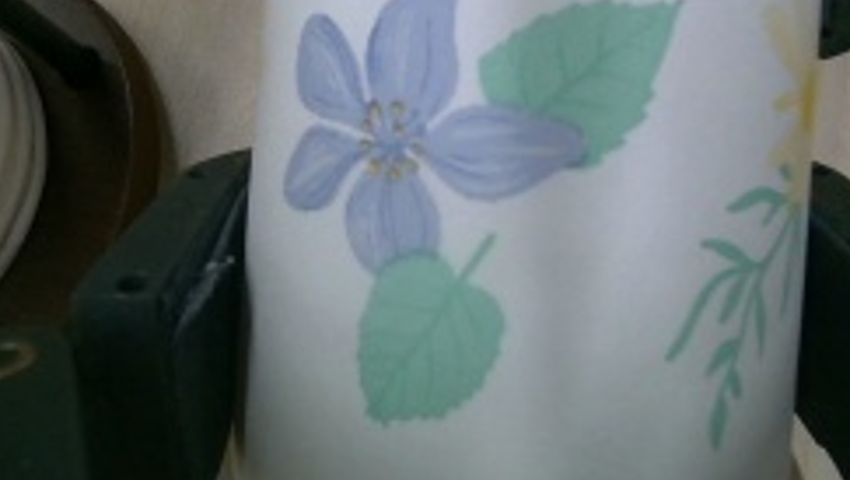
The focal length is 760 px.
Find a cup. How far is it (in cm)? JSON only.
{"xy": [526, 229], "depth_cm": 5.1}
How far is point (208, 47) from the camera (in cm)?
16.1
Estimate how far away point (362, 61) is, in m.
0.054
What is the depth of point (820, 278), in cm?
6.9
